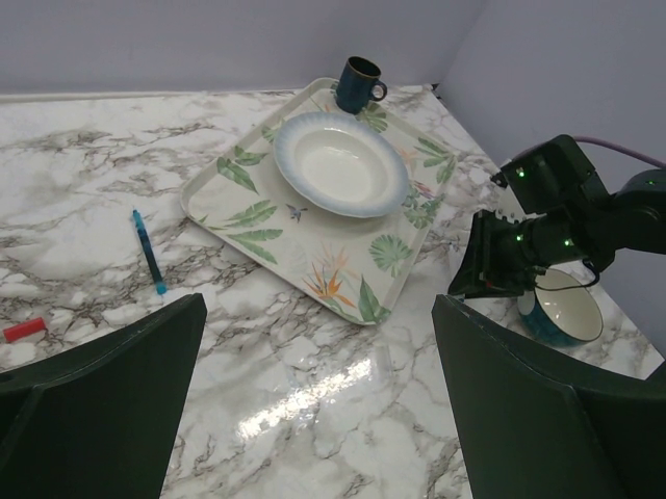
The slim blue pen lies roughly 38.4 cm from the fingertips.
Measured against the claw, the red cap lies left.
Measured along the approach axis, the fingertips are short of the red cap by 10.7 cm.
